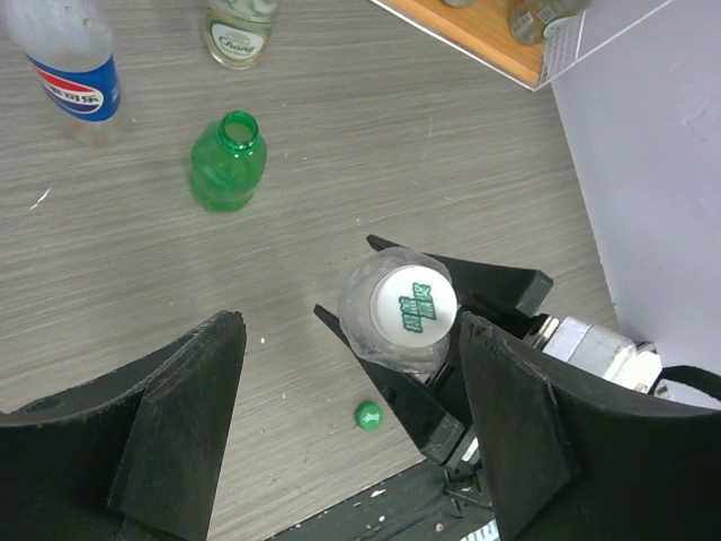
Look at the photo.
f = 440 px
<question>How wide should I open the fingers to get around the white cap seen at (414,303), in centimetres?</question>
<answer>3.0 centimetres.</answer>
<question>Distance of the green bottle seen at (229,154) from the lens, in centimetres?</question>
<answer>32.7 centimetres.</answer>
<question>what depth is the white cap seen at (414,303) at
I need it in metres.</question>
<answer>0.156 metres.</answer>
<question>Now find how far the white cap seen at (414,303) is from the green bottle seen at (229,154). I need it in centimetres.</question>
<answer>22.9 centimetres.</answer>
